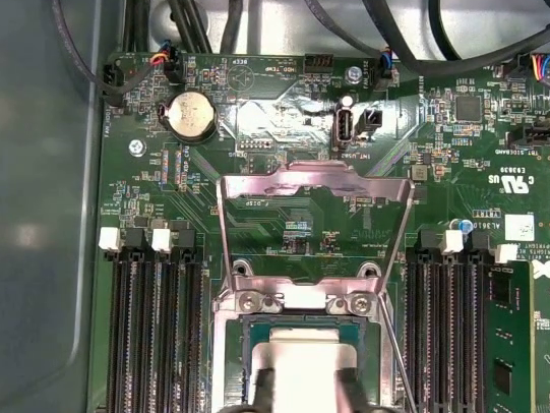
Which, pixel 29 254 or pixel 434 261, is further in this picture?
pixel 434 261

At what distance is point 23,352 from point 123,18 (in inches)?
6.18

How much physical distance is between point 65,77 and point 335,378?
155 millimetres

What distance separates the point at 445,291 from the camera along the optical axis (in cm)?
16.8

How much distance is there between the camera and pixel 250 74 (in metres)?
0.183

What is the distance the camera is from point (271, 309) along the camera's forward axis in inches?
6.59

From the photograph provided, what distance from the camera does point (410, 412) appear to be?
6.47 inches

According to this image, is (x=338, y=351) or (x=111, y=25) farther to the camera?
(x=111, y=25)

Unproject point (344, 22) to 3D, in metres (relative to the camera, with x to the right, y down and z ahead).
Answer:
(0.034, -0.090, 0.199)

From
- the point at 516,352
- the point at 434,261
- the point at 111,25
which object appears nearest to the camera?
the point at 516,352

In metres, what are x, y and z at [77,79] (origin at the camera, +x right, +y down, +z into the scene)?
(-0.079, -0.051, 0.164)

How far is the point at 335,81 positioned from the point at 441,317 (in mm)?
113

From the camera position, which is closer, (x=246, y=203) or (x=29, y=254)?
(x=29, y=254)

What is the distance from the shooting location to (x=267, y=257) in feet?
0.572

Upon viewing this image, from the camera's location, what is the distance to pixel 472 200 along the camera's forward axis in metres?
0.176

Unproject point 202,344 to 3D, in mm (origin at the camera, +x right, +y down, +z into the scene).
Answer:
(-30, 58, 169)

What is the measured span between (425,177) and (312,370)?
0.312ft

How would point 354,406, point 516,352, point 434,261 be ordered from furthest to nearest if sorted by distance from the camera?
point 434,261 → point 516,352 → point 354,406

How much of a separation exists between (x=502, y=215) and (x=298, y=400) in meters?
0.119

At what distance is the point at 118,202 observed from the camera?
17.7 centimetres

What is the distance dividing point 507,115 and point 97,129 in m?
0.183

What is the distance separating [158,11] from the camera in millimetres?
202

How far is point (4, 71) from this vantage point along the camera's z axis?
0.121 m
